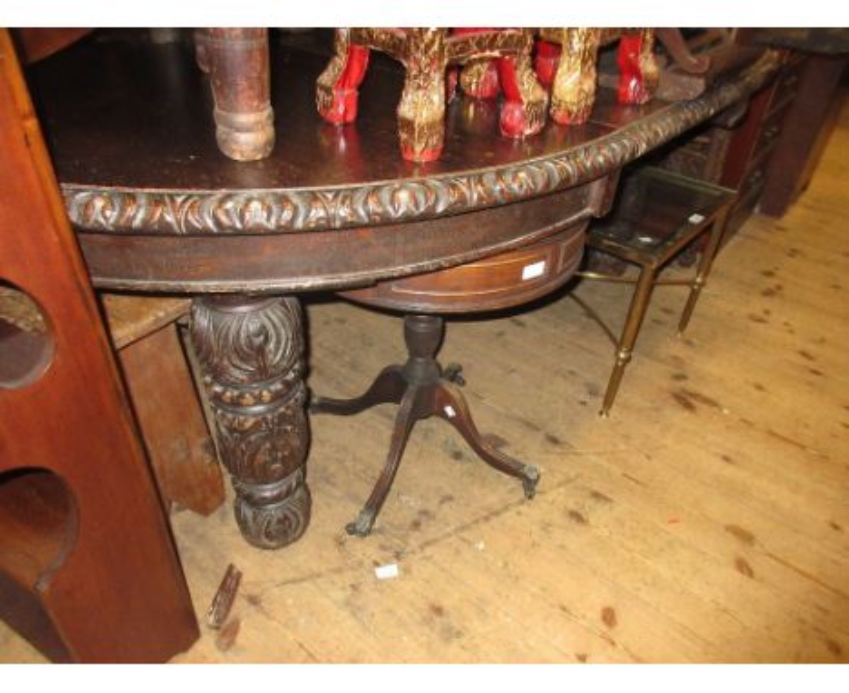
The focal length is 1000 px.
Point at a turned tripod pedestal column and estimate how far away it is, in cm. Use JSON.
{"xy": [418, 405], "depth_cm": 271.2}
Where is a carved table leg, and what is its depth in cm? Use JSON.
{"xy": [258, 409], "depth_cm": 208.5}
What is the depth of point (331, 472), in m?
2.752
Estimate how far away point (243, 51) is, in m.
1.629
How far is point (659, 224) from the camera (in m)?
2.898
